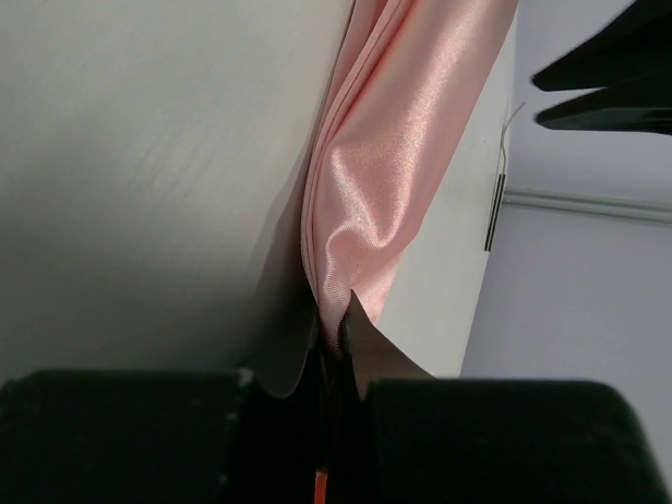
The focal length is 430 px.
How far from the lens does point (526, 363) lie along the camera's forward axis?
687 mm

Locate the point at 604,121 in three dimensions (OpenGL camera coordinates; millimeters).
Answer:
(106, 52, -167)

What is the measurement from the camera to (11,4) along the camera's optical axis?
56mm

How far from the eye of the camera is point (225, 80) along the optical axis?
0.307ft

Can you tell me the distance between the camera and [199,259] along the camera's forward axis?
0.096 m

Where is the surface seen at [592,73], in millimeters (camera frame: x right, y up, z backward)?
(101, 70, -165)

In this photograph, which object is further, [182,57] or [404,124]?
[404,124]

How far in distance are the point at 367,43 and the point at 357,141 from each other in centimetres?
3.4

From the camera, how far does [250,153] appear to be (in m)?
0.106

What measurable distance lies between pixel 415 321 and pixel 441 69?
194 millimetres

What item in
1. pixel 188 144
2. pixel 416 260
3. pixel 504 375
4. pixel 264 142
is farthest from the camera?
pixel 504 375

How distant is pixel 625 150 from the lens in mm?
672

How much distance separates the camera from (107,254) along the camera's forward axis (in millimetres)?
75

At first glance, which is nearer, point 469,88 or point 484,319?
point 469,88

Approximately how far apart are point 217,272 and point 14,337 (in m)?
0.044

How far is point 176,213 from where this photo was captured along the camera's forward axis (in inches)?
3.43

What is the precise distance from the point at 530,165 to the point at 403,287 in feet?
2.067

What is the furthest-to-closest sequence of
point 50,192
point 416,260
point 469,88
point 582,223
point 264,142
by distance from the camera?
point 582,223
point 416,260
point 469,88
point 264,142
point 50,192

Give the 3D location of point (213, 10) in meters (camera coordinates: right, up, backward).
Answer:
(-0.025, 0.050, -0.087)

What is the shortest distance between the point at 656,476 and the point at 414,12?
151 mm

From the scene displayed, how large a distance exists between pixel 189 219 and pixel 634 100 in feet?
0.525

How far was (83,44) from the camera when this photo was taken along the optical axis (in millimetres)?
64

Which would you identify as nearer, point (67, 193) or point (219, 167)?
point (67, 193)
